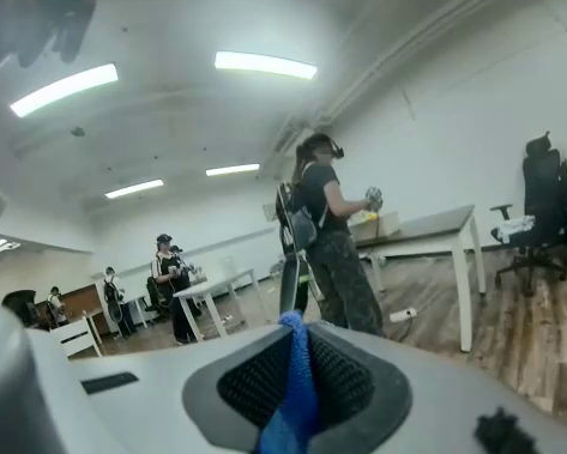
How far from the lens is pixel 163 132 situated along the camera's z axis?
9.728ft

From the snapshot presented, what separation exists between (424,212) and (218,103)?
380.6cm

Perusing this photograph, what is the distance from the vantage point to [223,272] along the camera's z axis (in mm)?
2039

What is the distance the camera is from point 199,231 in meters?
4.95

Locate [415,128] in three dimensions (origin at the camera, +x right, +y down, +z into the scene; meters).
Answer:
(1.915, -1.506, 2.090)

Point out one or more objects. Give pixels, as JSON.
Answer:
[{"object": "cloth", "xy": [293, 413]}]

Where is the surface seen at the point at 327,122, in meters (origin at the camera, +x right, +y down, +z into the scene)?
(0.824, -2.052, 3.190)

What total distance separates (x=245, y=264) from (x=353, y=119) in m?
4.65

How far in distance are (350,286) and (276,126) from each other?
13.364 ft

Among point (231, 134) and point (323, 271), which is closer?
point (323, 271)

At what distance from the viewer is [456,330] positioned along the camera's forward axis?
2.659 ft

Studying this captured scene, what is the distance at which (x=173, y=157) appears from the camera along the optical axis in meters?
3.71

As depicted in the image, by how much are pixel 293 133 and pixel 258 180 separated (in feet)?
8.68

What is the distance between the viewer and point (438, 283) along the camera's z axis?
1510 mm

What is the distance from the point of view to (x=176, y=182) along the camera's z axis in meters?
4.64

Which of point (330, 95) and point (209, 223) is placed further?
point (209, 223)

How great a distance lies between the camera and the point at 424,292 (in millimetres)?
1467

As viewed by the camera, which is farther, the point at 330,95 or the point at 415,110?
the point at 330,95
